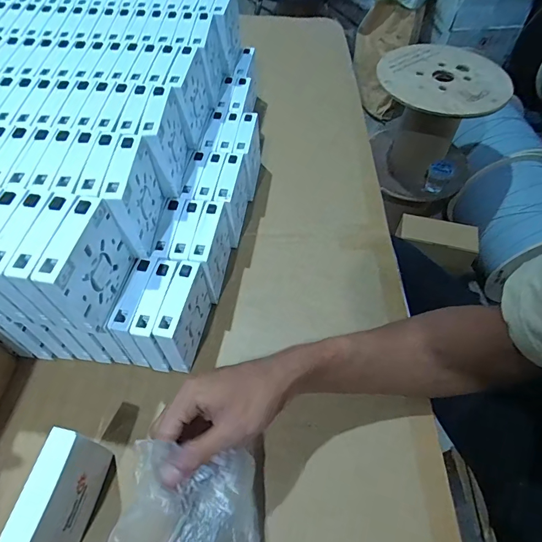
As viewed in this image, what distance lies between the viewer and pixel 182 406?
319 mm

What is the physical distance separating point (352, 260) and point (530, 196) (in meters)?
0.929

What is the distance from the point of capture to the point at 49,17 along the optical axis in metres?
0.516

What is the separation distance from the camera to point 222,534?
29.3 centimetres

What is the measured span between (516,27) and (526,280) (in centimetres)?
189.6

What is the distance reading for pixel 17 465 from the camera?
36.9cm

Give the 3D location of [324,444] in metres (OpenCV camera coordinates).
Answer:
(0.051, 0.165, 0.376)

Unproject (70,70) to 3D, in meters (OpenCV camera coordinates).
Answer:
(-0.229, -0.228, 0.449)

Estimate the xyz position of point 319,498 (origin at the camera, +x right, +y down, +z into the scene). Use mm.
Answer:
(43, 202, 350)

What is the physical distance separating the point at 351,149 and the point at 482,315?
0.393 m

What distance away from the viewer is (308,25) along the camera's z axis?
0.834 metres

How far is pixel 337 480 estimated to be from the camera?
0.358 meters

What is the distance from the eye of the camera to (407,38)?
1.755 m

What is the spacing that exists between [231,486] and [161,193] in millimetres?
298

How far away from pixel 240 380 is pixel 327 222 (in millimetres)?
288

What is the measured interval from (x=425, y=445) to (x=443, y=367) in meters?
0.078

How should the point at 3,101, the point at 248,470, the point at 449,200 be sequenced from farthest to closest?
the point at 449,200 → the point at 3,101 → the point at 248,470

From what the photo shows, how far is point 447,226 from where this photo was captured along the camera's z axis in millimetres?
1129

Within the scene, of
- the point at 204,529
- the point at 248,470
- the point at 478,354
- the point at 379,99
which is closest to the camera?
the point at 204,529

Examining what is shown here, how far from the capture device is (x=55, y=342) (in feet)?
1.307

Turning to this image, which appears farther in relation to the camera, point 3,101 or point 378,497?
point 3,101

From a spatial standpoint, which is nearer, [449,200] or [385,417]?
[385,417]
